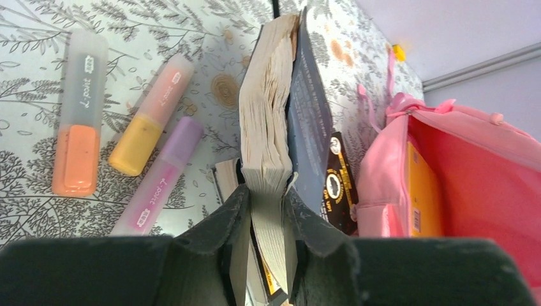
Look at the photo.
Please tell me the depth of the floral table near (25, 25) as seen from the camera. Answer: 18.1 cm
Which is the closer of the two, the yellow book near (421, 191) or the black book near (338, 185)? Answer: the black book
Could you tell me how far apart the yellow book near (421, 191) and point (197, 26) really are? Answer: 40.5 cm
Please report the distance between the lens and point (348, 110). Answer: 48.3 cm
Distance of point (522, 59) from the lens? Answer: 72.0 cm
